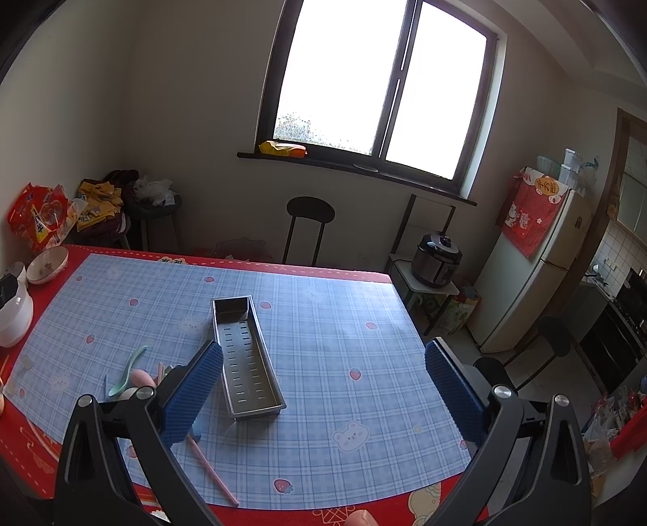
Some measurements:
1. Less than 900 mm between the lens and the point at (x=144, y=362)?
Yes.
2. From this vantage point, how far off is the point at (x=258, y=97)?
In camera coordinates, the point at (x=258, y=97) has a depth of 1037 mm.
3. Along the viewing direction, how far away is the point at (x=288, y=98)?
The z-distance from the camera to the point at (x=288, y=98) is 1156 mm.
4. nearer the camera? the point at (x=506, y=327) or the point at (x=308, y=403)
Of the point at (x=308, y=403) and the point at (x=506, y=327), the one nearer the lens is the point at (x=308, y=403).
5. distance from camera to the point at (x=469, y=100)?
The depth at the point at (x=469, y=100) is 1221 mm.
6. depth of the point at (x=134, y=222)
Measured from the camera, the point at (x=134, y=222) is 982 mm away.
